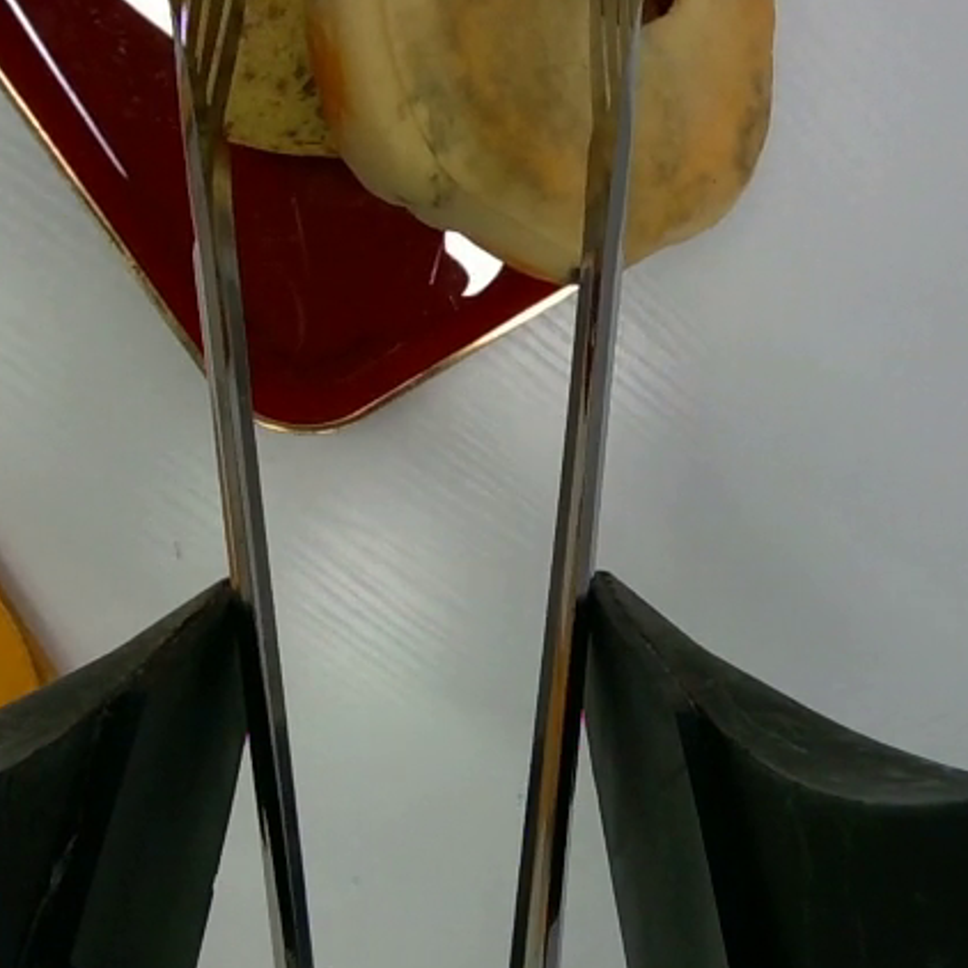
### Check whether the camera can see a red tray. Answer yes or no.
Yes

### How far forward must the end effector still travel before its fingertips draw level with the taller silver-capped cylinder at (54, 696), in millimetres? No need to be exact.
This image doesn't seem to have a taller silver-capped cylinder in it.

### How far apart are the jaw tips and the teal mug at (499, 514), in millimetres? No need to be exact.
I don't see any teal mug in this image.

